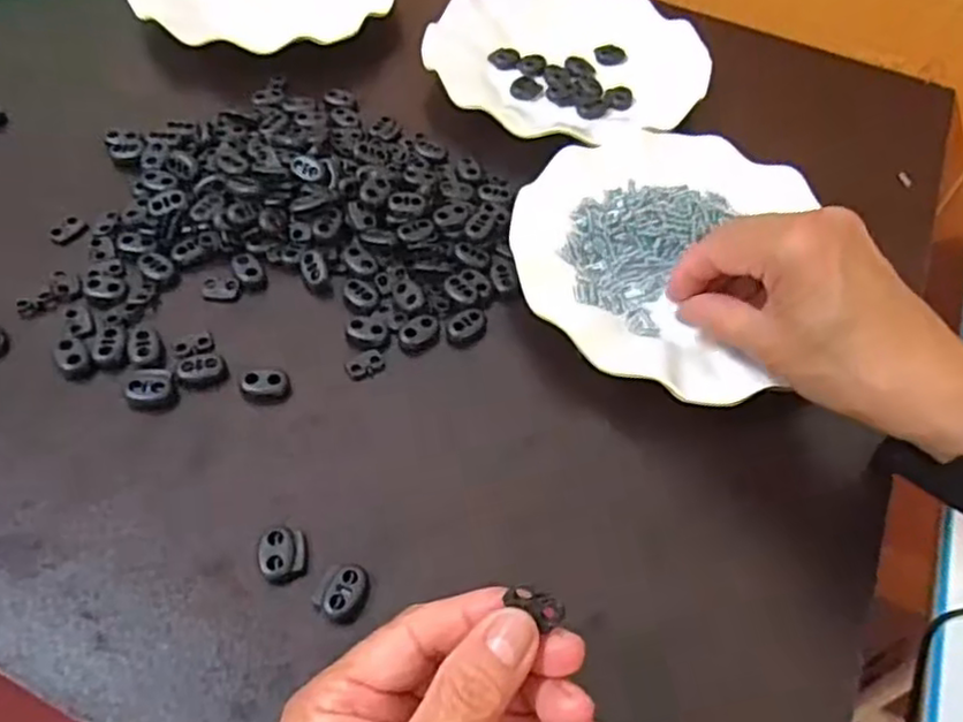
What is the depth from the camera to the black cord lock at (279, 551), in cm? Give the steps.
Opposite edges: (281, 526), (281, 584)
Physical size across the line of sight: about 2.3 cm
Size in pixels = 584 - 526 = 58 px
Focal length: about 750 px
Depth = focal length * physical size / size in pixels = 750 * 2.3 / 58 = 29.7 cm
